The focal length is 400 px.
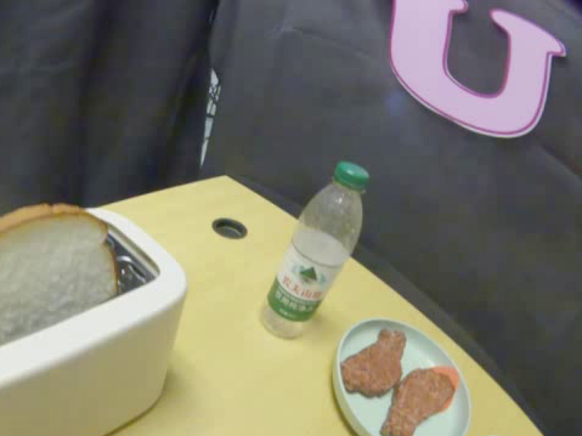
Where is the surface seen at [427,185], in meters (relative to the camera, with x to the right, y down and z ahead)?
(0.232, -0.074, 0.644)

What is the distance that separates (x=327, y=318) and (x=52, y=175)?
545mm

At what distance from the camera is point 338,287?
0.588 meters

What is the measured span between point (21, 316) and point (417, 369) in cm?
43.9

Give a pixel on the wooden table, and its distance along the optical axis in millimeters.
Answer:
(225, 375), 374 millimeters

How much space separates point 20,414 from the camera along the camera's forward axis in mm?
156

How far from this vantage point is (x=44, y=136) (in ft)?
1.925

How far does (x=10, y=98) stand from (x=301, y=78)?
19.42 inches

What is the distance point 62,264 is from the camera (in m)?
0.196

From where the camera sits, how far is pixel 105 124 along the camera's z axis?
0.679 m

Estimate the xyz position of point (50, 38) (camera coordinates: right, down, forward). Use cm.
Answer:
(-33.5, -37.2, 51.3)

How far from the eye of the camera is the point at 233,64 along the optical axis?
0.747 meters

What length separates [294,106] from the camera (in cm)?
72.1

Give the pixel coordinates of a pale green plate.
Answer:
(419, 435)

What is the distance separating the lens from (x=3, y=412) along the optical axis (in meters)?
0.144

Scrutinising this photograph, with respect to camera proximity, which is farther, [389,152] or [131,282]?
[389,152]

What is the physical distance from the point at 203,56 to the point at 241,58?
0.274 ft

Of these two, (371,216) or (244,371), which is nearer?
(244,371)

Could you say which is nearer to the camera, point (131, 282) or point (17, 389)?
point (17, 389)

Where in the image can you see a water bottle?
(316,253)

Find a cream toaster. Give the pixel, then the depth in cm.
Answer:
(32,379), 15.0 cm
